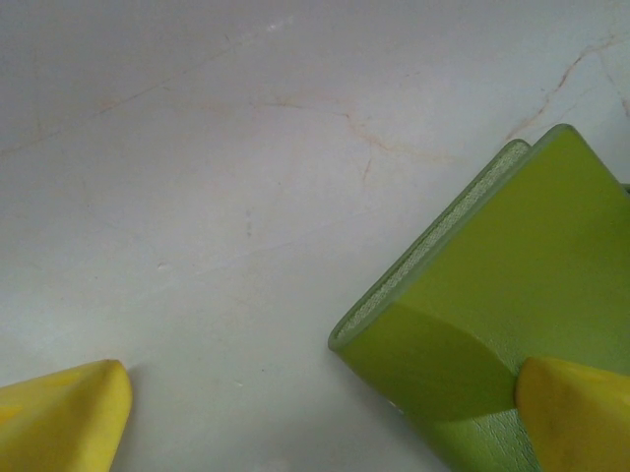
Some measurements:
How far is the point at (463, 138) from where the picture was taken? [centimeters] Roughly is fine. Digits only. 11
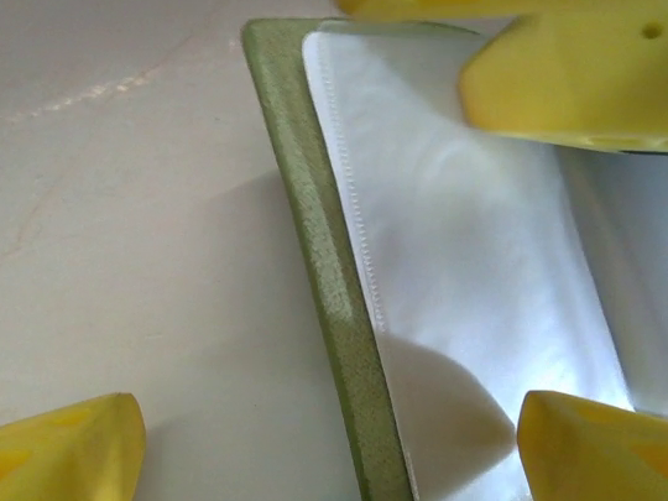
How far is the point at (620, 166) from where the picture was taken? [centimeters] Roughly is fine. Digits only. 12
